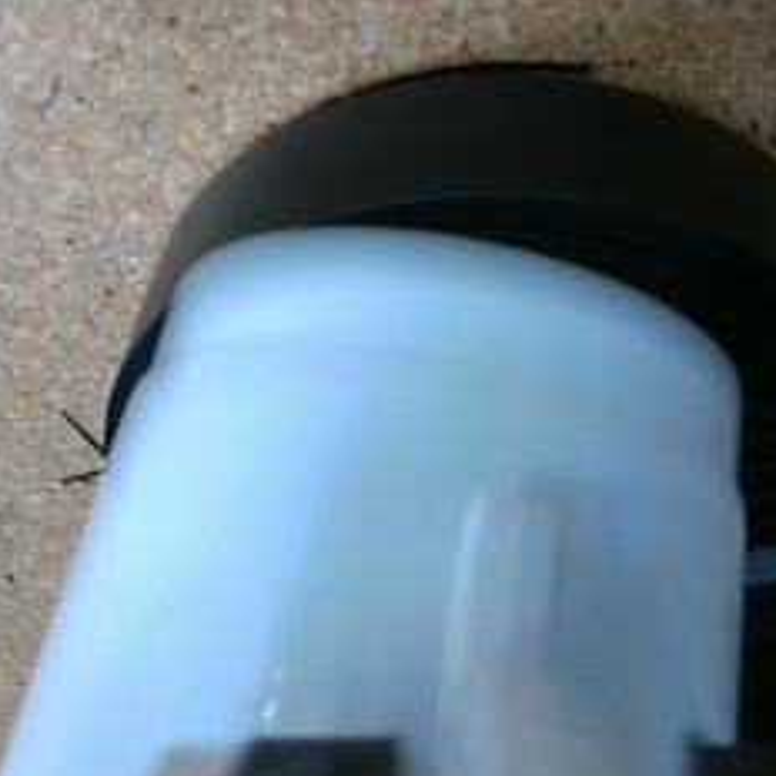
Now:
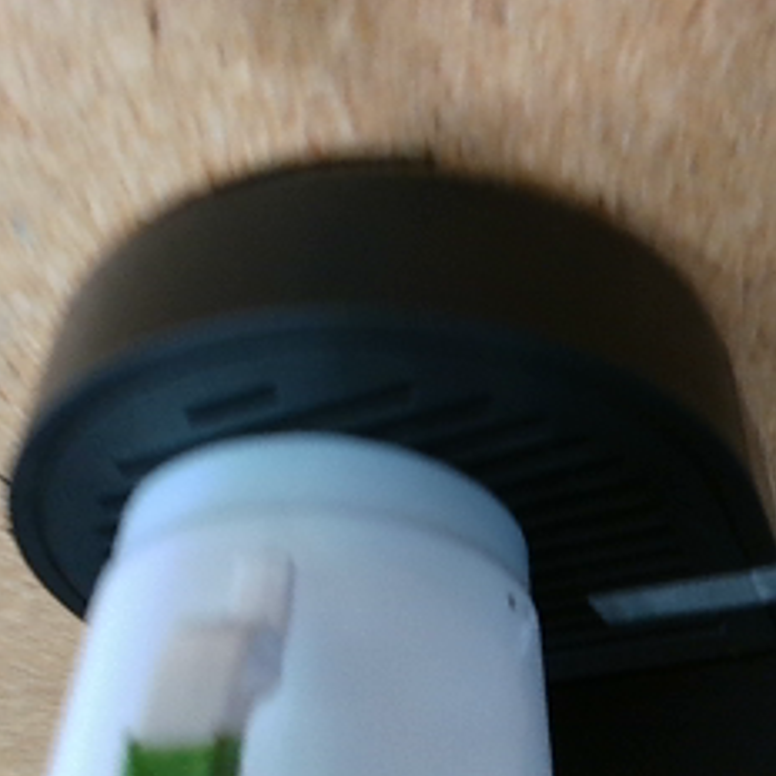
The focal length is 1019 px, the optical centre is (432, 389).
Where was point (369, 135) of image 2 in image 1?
[527, 36]
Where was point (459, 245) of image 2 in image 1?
[626, 145]
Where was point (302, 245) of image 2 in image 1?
[463, 136]
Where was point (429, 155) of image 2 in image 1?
[586, 61]
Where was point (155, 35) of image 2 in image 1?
out of view
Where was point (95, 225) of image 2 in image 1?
[223, 130]
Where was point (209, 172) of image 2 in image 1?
[352, 72]
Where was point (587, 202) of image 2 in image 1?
[741, 123]
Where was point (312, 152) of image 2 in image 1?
[464, 52]
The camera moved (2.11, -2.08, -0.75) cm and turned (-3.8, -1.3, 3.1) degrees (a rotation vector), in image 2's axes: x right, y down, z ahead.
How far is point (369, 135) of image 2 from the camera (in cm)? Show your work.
Match in image 1: (527, 36)
Lens distortion: small
Corrected for the turn = (527, 36) rotated by (3.8, 1.3, -3.1) degrees = (531, -48)
Shift in y = -48 - 135 = -183 px
Pixels from centre = -48 - 389 = -437 px
Depth = (focal length * move down - pixels from centre * move ahead) / shift = (1019 * (-2.08) - (-437) * (-0.75)) / (-183) = (-2119.52 - 327.75) / (-183) = -2447.27 / (-183) = 13.4 cm
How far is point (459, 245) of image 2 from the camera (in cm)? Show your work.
Match in image 1: (626, 145)
Lens distortion: small
Corrected for the turn = (626, 145) rotated by (3.8, 1.3, -3.1) degrees = (638, 60)
Shift in y = 60 - 245 = -185 px
Pixels from centre = 60 - 389 = -329 px
Depth = (focal length * move down - pixels from centre * move ahead) / shift = (1019 * (-2.08) - (-329) * (-0.75)) / (-185) = (-2119.52 - 246.75) / (-185) = -2366.27 / (-185) = 12.8 cm
